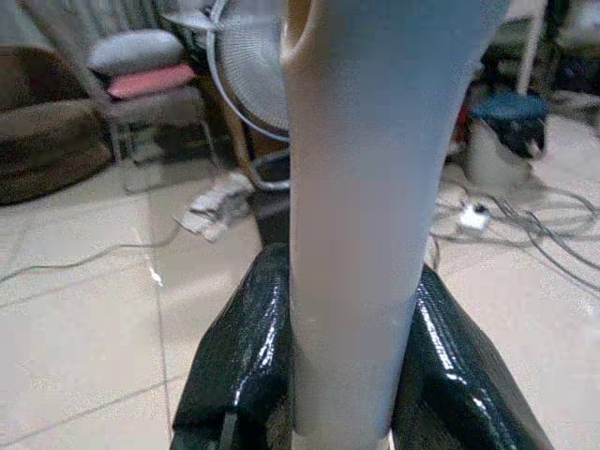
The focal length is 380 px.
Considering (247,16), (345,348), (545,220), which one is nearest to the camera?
(345,348)

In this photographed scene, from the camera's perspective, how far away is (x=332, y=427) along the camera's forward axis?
0.071 metres

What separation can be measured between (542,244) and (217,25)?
3.463ft

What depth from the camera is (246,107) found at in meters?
0.891

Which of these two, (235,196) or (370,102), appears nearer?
(370,102)

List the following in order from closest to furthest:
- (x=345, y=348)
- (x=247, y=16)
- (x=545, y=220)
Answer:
(x=345, y=348) < (x=247, y=16) < (x=545, y=220)

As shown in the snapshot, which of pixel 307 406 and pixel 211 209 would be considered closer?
pixel 307 406

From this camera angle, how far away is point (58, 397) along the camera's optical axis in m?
0.869

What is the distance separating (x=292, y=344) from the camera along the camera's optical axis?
64 millimetres

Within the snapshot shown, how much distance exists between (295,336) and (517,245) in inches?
47.92

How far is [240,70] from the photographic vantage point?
878 millimetres

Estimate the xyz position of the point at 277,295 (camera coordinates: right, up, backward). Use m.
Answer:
(-0.004, -0.012, -0.063)

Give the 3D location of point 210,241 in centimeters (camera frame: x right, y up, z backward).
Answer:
(-32.0, -5.8, -130.6)

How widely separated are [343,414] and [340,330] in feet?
0.066

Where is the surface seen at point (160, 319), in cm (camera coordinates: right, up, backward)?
(-39.0, -25.9, -103.2)

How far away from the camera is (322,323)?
60 mm

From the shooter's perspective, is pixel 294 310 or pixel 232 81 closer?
pixel 294 310

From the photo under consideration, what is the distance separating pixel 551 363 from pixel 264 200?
736mm

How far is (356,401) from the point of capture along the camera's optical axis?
0.067 m

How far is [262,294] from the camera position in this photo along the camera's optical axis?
2.48 inches

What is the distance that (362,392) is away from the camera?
0.066 meters

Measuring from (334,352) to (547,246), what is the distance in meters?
1.239

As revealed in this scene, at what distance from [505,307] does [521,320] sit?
0.045 metres
